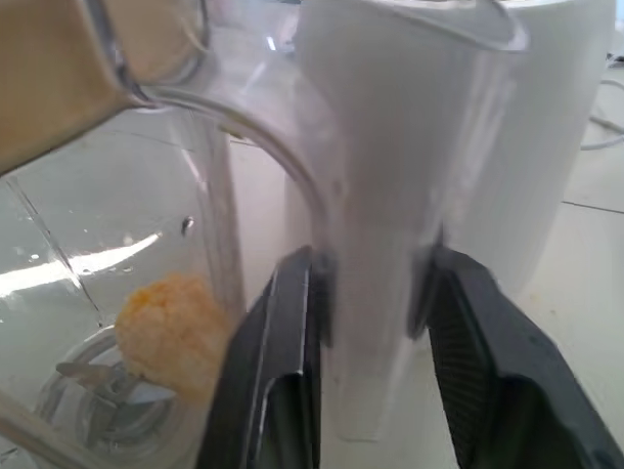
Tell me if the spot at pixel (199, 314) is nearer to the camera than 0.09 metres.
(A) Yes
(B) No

(B)

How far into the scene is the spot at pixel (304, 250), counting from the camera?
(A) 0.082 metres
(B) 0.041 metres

(A)

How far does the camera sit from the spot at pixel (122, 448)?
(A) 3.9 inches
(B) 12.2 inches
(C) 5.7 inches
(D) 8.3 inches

(C)

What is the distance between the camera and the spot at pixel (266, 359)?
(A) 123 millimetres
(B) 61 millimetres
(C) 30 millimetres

(B)

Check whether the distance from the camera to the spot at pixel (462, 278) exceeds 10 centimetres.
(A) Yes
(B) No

(B)

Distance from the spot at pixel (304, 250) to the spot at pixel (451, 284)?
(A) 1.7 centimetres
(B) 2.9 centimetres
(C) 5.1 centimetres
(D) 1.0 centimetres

(B)

